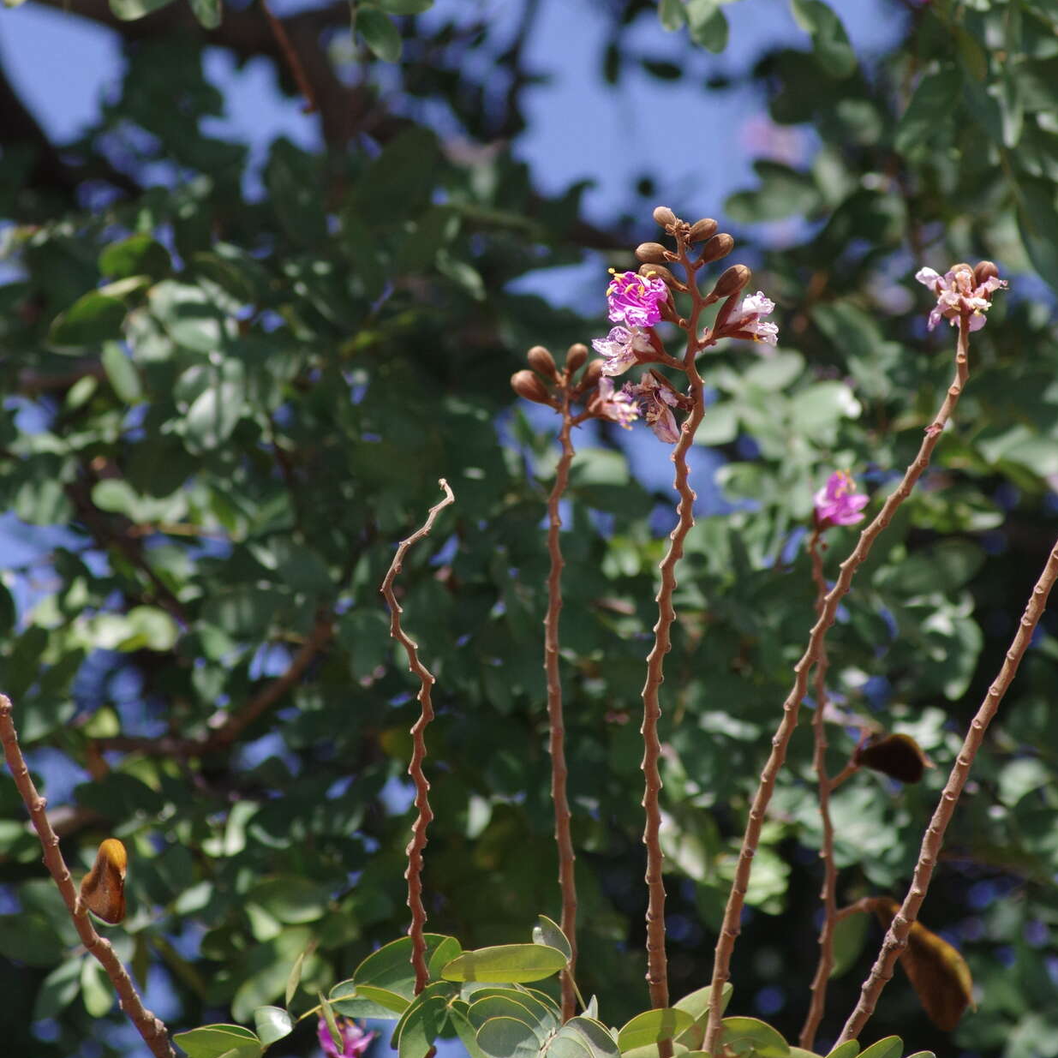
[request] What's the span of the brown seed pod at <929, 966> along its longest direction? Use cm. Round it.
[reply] Estimated 5 cm.
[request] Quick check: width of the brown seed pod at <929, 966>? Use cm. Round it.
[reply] About 2 cm across.
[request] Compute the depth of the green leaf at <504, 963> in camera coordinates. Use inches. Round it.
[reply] It's 30 in away.
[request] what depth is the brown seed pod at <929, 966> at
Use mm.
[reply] The camera is 876 mm from the brown seed pod at <929, 966>.
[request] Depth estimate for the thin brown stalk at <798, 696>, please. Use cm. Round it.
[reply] Depth: 76 cm.
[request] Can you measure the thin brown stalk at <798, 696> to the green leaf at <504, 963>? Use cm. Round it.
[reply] It comes to 12 cm.
